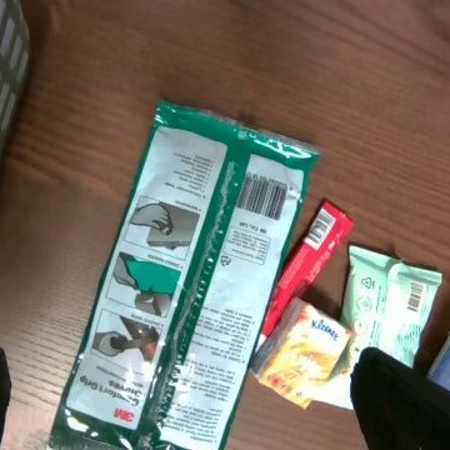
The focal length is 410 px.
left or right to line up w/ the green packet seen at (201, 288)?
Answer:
right
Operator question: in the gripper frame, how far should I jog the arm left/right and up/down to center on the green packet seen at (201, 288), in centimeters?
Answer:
right by 1.8 cm and down by 11.4 cm
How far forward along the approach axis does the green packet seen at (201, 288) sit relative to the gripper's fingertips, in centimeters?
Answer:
19.6 cm
